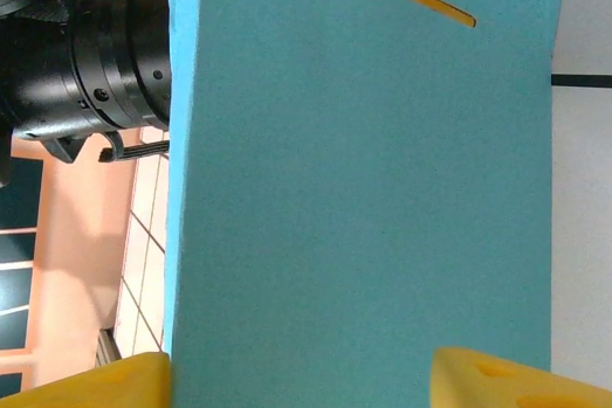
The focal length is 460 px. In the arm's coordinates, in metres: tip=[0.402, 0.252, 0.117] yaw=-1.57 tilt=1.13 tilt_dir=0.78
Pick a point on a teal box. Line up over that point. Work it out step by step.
Teal box: at (359, 219)
Spot straight below the gripper: (301, 374)
Offset right in the picture ≈ 0.000 m
Offset up in the picture ≈ 0.034 m
Picture right, in the arm's axes = (cos(yaw), sin(yaw)) = (cos(-1.57), sin(-1.57)) = (0.001, -1.000)
Picture up, in the arm's axes = (-sin(yaw), cos(yaw)) = (1.000, 0.001)
Move = offset right × picture right + offset up × picture up = 0.000 × (0.001, -1.000) + 0.034 × (1.000, 0.001) = (0.034, 0.000) m
Goal = tip + move = (0.402, 0.252) + (0.034, 0.000) = (0.436, 0.252) m
Distance to move = √(0.034² + 0.000²) = 0.034 m
Lined up already (within 0.02 m)? 0.034 ≥ 0.02, so no
